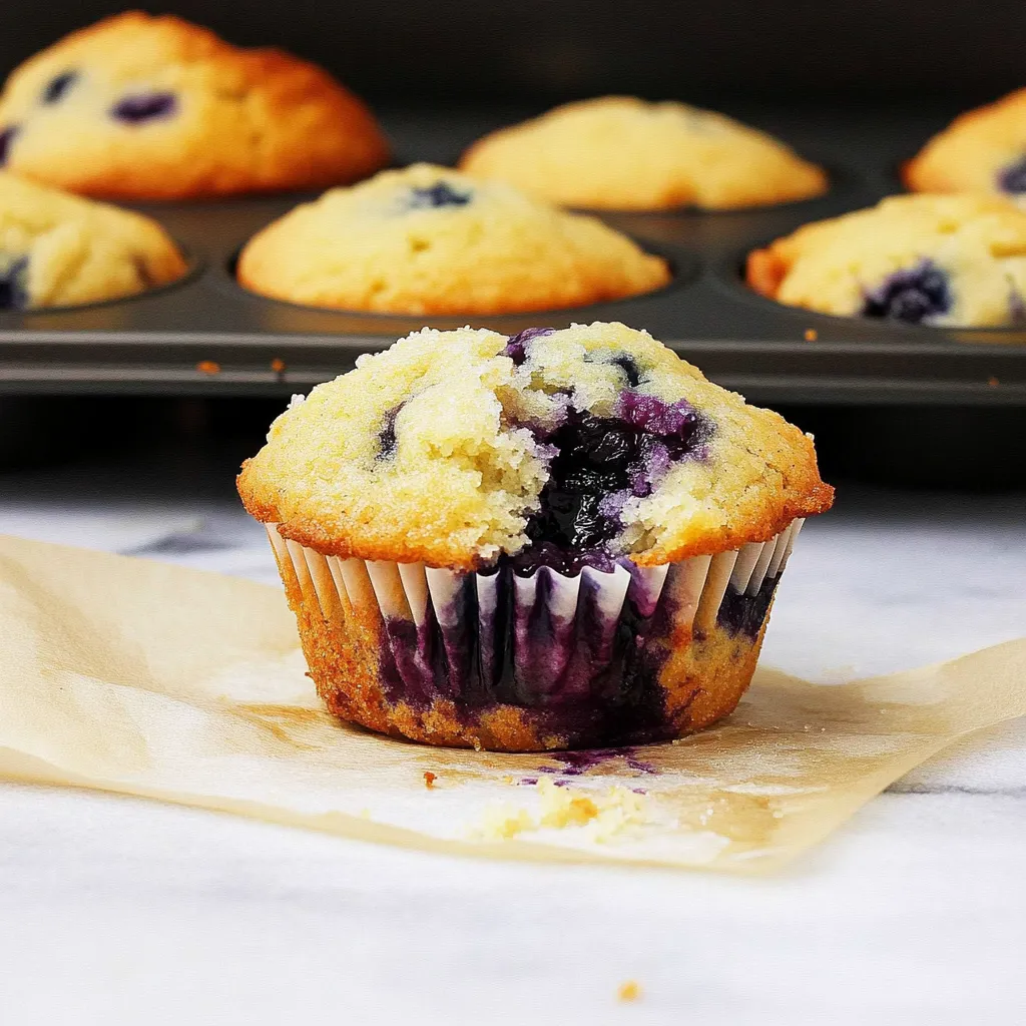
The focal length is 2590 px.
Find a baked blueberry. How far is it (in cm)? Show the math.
Position in the image: (911, 295)
Edges: (863, 308), (949, 285)
Size in pixels = √((949 − 863)² + (308 − 285)²) = 89 px
Physical size ≈ 1.6 cm
Distance from the camera = focal length × physical size / size in pixels = 2590 × 1.6 / 89 = 46.6 cm
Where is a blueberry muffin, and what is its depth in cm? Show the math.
Position in the image: (529, 537)
Edges: (246, 508), (793, 541)
Size in pixels = √((793 − 246)² + (541 − 508)²) = 548 px
Physical size ≈ 6.8 cm
Distance from the camera = focal length × physical size / size in pixels = 2590 × 6.8 / 548 = 32.1 cm
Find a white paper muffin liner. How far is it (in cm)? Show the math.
Position in the image: (531, 617)
Edges: (314, 613), (765, 609)
Size in pixels = √((765 − 314)² + (613 − 609)²) = 451 px
Physical size ≈ 5.6 cm
Distance from the camera = focal length × physical size / size in pixels = 2590 × 5.6 / 451 = 32.2 cm
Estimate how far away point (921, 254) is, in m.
0.460
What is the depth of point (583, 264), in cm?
46.3
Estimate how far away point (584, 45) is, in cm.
61.8
